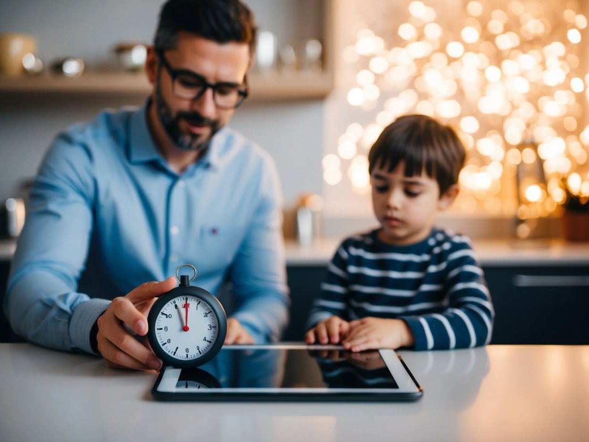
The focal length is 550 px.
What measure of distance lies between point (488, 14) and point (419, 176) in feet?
6.38

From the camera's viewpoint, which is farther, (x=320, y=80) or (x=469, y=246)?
(x=320, y=80)

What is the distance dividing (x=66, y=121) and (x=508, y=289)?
224 cm

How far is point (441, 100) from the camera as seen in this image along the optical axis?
9.47 ft

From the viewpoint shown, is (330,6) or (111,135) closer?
(111,135)

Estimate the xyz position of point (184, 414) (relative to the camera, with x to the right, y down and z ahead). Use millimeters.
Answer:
(-136, 240, 676)

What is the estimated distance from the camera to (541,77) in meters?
2.89

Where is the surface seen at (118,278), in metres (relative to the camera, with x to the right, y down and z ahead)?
(-0.51, 0.17, 1.58)

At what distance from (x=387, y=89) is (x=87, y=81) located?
148cm

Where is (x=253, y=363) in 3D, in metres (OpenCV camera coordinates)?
(-0.07, 0.23, 0.89)

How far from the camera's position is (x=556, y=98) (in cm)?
290

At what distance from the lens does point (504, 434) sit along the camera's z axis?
2.11ft

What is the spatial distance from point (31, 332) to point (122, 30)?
2.13 m

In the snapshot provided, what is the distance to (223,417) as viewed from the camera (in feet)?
2.20

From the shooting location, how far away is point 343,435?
0.63m

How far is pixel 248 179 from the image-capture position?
1716 mm

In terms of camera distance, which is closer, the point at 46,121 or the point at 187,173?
the point at 187,173

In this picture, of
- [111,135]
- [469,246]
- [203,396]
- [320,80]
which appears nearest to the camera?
[203,396]

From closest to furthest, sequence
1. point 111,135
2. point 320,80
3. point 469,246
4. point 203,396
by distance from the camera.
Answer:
point 203,396
point 469,246
point 111,135
point 320,80

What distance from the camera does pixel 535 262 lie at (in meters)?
2.18

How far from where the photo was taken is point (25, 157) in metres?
2.77

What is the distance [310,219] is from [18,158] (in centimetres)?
153

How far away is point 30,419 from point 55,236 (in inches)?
26.2
